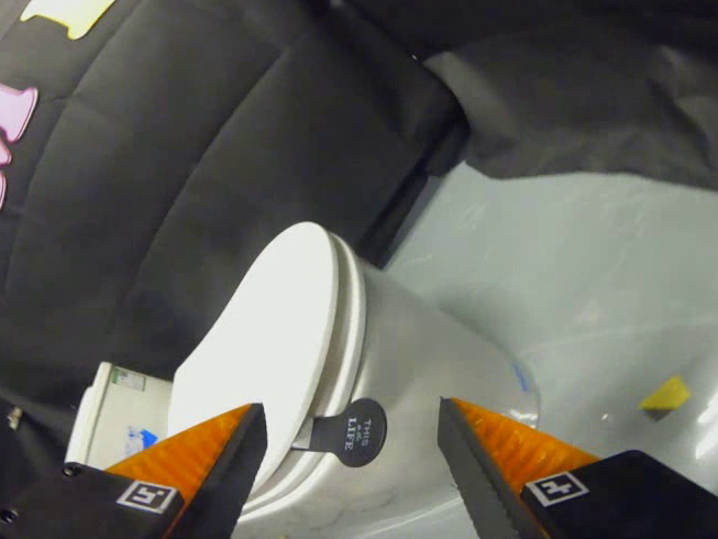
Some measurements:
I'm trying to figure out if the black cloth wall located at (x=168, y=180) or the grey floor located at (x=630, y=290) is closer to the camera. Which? the grey floor
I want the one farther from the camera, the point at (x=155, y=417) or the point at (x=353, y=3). the point at (x=353, y=3)
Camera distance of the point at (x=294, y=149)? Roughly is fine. 816 millimeters
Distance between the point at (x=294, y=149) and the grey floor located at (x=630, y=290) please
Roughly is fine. 790 millimeters
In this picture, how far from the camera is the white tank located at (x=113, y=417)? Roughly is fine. 447 millimeters
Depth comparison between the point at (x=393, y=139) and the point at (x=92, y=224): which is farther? the point at (x=393, y=139)
